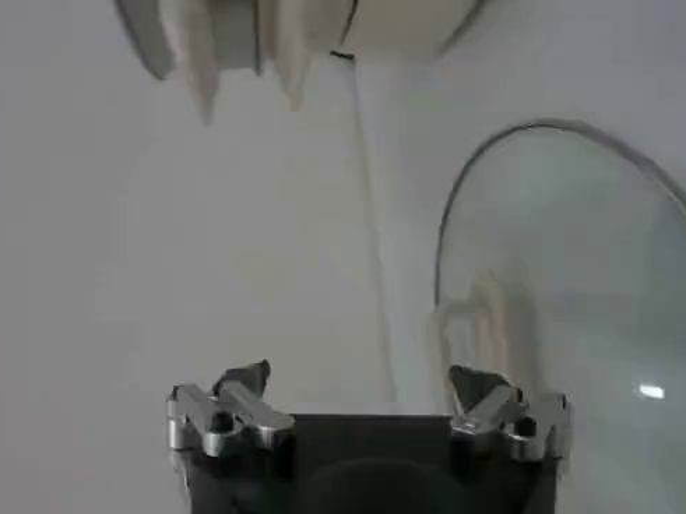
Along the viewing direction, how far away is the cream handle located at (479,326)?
around 29.2 cm
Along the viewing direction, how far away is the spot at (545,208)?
around 27.2 cm
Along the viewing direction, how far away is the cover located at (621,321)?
around 23.2 cm
